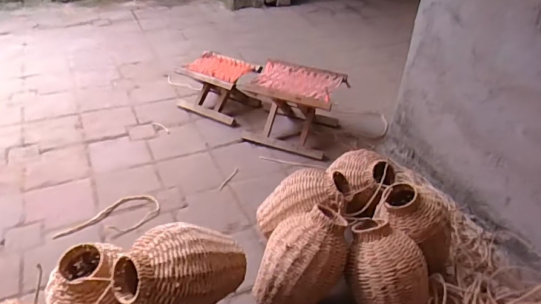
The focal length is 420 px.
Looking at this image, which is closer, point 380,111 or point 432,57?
point 432,57

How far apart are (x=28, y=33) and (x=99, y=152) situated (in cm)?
141.5

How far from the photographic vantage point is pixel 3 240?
3.785 ft

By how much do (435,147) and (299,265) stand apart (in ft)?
2.505

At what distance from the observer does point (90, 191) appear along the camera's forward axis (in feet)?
4.409

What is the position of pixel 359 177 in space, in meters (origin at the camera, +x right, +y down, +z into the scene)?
(0.241, 0.070, 1.124)

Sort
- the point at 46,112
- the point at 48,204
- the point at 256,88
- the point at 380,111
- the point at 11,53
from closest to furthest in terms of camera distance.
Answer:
1. the point at 48,204
2. the point at 256,88
3. the point at 46,112
4. the point at 380,111
5. the point at 11,53

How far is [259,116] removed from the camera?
1.735 meters

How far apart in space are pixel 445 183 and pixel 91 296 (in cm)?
113.6

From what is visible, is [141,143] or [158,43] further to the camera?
[158,43]

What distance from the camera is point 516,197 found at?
3.851ft

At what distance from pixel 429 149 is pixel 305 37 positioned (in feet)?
4.662

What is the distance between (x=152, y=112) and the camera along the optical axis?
5.764 feet

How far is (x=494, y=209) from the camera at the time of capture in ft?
4.139

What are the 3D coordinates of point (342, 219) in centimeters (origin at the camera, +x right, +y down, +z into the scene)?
(16.7, 15.7, 96.6)

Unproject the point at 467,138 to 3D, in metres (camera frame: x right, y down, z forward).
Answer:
(0.607, -0.040, 1.282)

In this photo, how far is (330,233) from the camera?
35.31 inches

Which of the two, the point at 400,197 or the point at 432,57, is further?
the point at 432,57

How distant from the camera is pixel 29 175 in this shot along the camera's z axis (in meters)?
1.397

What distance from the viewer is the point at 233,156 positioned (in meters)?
1.551

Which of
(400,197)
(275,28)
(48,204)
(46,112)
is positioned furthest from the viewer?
(275,28)

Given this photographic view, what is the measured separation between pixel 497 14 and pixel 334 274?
2.617ft

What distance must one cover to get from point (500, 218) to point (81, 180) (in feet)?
4.388
